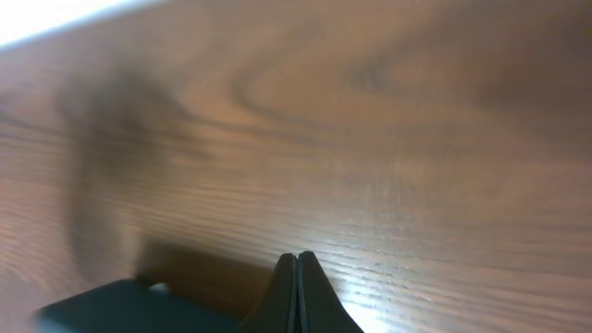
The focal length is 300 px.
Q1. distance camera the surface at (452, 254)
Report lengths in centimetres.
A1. 18.0 centimetres

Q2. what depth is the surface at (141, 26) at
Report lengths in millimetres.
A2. 316 millimetres

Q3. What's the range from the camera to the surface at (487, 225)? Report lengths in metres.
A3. 0.171 metres

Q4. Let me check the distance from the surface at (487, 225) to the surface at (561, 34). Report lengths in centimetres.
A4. 10.8 centimetres

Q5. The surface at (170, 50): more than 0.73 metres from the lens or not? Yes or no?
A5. no

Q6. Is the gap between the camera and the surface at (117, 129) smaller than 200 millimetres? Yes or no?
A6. no

